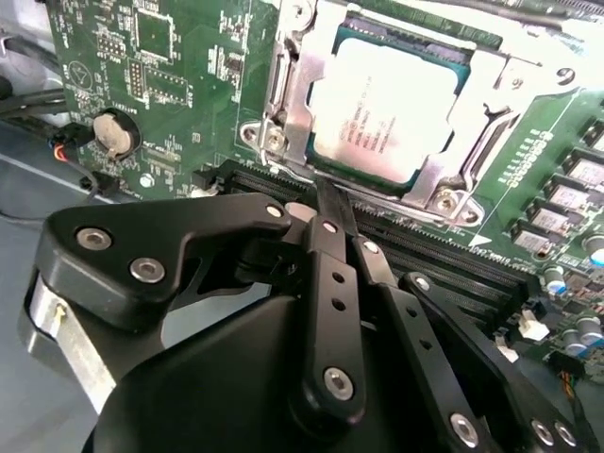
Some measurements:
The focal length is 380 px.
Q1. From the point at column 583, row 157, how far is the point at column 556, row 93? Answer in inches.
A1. 0.9 inches

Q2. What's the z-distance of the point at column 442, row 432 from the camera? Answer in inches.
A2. 2.5 inches

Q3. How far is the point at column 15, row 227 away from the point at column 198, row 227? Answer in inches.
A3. 5.6 inches

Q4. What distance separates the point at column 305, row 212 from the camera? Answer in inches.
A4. 5.2 inches

